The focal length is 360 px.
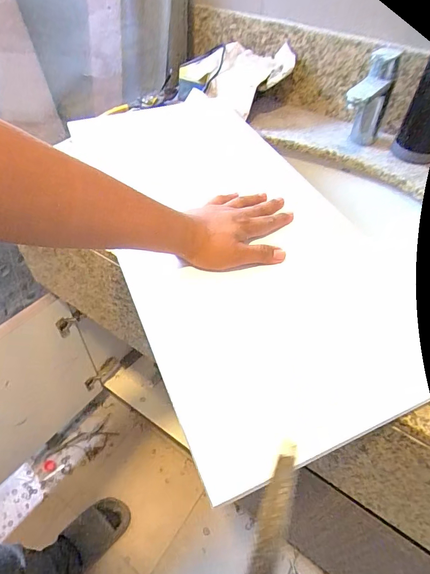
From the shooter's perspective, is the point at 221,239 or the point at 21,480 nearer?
the point at 221,239

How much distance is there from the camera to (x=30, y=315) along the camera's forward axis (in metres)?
0.770

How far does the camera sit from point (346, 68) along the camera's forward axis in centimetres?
72.2

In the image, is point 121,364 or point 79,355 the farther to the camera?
point 121,364

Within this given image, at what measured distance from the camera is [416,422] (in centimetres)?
35.6

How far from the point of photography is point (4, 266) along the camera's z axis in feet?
3.761

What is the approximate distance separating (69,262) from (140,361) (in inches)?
24.85

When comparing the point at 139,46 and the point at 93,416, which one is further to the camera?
the point at 93,416

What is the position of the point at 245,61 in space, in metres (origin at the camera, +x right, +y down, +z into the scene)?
(0.066, -0.486, 0.786)

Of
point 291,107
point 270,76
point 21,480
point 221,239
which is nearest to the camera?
point 221,239

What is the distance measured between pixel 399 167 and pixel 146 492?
1.080 metres

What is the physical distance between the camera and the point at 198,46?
0.888m

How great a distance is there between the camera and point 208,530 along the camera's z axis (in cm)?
102.4

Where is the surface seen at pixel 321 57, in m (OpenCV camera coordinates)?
(0.215, -0.465, 0.737)

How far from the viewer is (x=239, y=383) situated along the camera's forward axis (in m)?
0.740

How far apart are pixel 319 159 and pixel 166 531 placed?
105.2cm

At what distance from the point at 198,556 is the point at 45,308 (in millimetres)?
785

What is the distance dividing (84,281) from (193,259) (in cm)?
29.2

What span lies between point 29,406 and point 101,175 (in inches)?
31.60

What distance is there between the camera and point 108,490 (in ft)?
3.595

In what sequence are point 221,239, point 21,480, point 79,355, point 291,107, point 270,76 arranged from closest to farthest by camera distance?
point 221,239 → point 270,76 → point 291,107 → point 79,355 → point 21,480

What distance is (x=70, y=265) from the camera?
2.027 ft

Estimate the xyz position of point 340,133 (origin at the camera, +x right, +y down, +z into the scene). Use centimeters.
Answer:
(26.4, -32.3, 76.3)
